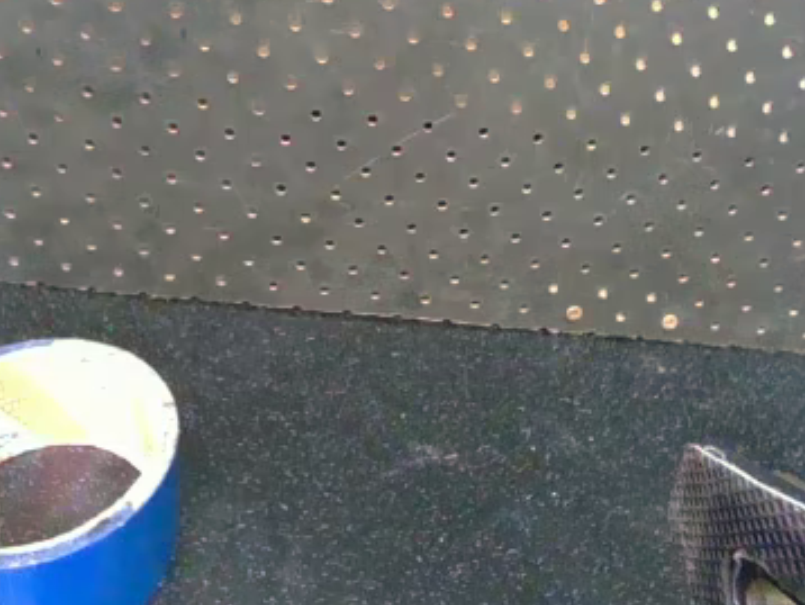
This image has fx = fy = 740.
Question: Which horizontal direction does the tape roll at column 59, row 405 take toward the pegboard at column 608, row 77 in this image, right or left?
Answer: Right

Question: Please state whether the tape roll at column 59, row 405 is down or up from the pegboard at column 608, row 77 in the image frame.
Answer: Down

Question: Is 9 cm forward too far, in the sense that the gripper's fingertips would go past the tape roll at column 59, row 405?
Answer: No

